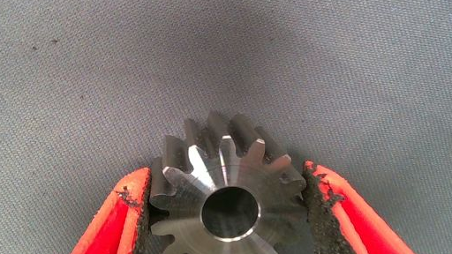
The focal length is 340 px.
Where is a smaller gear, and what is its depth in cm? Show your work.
Location: (221, 212)
Edges: (150, 197), (299, 197)
Apparent size = 299 - 150 = 149 px
Physical size ≈ 3.9 cm
Distance from the camera = focal length × physical size / apparent size = 340 × 3.9 / 149 = 8.9 cm
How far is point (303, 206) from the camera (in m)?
0.088
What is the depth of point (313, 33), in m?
0.112
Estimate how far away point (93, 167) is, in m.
0.111
